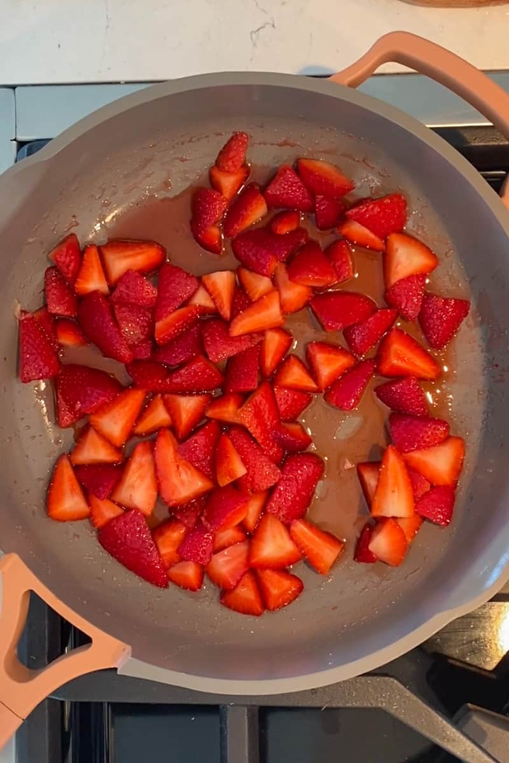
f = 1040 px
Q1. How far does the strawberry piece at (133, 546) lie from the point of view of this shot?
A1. around 50.0 centimetres

